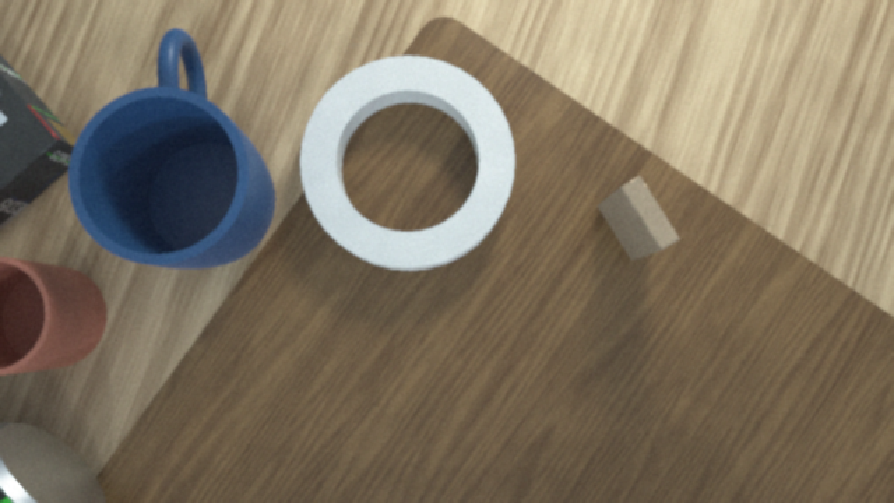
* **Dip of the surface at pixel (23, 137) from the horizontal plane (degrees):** 0
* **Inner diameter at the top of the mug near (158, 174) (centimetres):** 7.3
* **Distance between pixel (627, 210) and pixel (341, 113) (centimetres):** 15.7
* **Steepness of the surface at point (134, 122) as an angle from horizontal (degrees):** 89
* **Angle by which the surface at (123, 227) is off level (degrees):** 88
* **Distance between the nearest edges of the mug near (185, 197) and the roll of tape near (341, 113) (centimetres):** 1.6
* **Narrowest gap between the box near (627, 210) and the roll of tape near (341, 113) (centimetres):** 4.9
